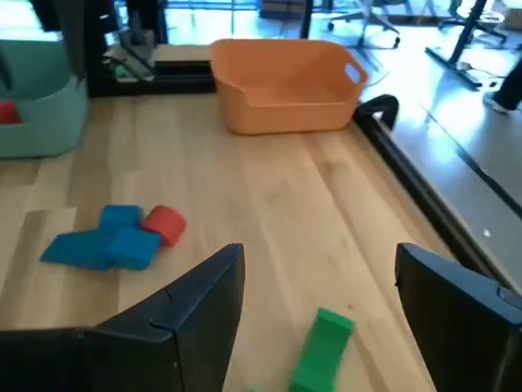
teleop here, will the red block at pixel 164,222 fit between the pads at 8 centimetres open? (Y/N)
Y

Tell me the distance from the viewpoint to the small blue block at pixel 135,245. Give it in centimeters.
30.1 centimetres

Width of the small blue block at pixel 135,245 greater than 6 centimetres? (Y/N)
N

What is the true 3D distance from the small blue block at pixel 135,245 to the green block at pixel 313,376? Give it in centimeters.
18.0 centimetres

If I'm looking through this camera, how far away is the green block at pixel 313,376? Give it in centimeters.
23.9 centimetres

